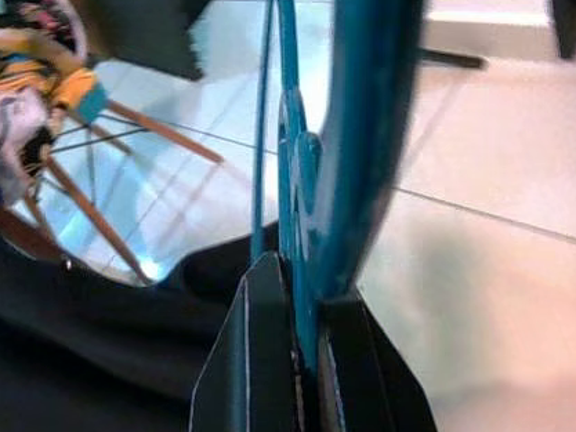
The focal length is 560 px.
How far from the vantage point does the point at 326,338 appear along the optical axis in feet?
0.245

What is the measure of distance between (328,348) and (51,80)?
1032mm

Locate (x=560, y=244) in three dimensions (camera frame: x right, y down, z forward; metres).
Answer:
(0.430, 0.045, 0.918)

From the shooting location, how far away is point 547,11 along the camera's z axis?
1.068 meters

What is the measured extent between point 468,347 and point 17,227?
2.446 ft

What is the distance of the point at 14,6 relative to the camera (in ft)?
3.200

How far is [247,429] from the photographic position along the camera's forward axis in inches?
2.57

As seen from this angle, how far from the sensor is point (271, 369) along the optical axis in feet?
0.233

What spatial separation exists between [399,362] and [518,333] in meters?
0.880

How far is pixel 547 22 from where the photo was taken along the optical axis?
1.086 meters

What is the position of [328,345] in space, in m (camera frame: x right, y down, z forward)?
(0.005, 0.017, 0.074)

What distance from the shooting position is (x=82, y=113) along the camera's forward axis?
0.987 meters

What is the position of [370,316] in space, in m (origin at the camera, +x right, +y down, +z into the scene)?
(0.012, 0.014, 0.081)

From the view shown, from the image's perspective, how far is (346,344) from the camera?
7.4 centimetres

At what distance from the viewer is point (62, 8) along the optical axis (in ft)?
3.361
